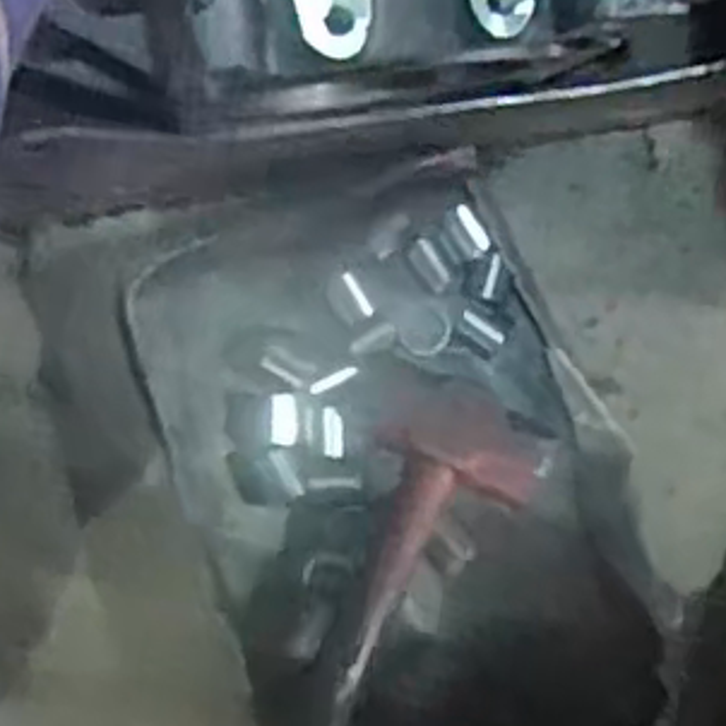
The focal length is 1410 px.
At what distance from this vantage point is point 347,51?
0.42 m

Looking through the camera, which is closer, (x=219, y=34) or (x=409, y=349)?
(x=219, y=34)

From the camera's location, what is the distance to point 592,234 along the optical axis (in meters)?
0.74

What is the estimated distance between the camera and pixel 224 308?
0.73 m

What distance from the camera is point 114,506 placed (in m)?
0.74

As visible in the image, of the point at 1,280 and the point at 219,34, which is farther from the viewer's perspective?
the point at 1,280

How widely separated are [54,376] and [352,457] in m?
0.15

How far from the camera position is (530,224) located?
72.7 centimetres

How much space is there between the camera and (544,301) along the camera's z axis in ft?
2.41

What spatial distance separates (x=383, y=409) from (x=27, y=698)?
227 mm

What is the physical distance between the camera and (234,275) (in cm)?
72.7

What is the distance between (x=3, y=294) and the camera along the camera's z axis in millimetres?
735

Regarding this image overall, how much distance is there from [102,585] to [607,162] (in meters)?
0.34

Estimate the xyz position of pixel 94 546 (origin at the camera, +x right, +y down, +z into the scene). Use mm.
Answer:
(-134, 92, 742)

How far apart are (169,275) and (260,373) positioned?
0.228 feet

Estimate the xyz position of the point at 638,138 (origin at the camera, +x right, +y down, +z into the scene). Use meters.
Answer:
(0.146, -0.120, 0.733)

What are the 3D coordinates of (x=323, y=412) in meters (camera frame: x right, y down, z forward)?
(-0.019, 0.024, 0.714)

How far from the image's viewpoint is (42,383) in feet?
2.40

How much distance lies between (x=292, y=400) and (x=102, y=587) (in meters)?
0.14

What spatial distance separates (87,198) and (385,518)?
0.734 ft
